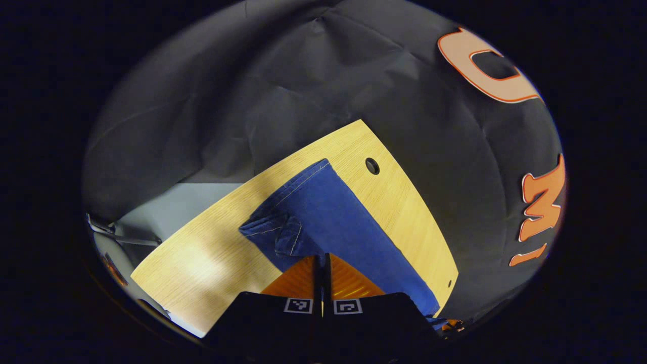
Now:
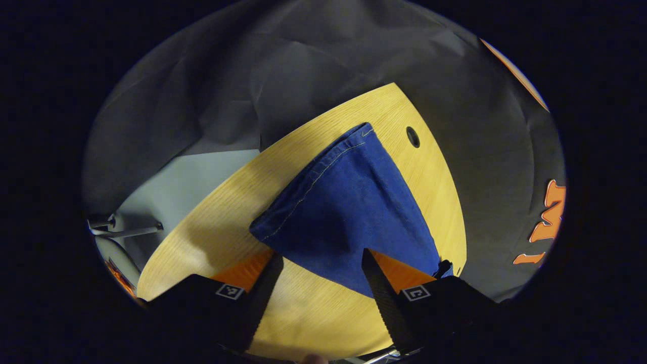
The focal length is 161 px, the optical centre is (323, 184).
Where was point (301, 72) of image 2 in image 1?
[290, 114]
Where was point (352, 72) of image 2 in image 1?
[323, 112]
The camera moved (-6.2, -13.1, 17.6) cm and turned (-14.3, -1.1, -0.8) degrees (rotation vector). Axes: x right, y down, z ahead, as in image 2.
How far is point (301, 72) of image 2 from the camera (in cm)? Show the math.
Same point in image 1: (290, 114)
Lens distortion: too large to triangulate
Depth by eye ≈ 34.4 cm
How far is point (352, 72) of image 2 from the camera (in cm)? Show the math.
Same point in image 1: (323, 112)
Lens distortion: too large to triangulate
Depth by eye ≈ 33.4 cm
